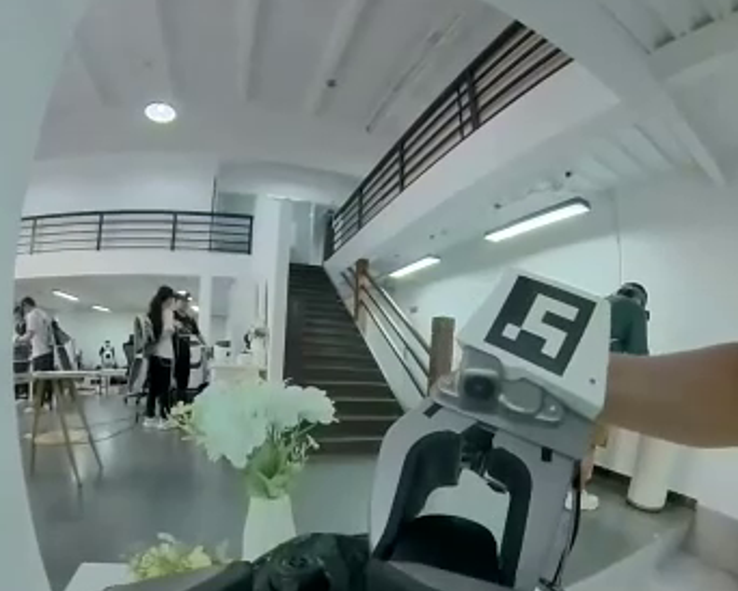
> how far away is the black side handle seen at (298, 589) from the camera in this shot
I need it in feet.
0.4
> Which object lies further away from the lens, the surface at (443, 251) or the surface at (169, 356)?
surface at (443, 251)
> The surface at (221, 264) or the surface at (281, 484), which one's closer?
surface at (281, 484)
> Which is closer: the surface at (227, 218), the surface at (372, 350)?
surface at (372, 350)
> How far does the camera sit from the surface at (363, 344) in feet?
14.1
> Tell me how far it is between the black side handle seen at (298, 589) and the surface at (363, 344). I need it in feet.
13.8
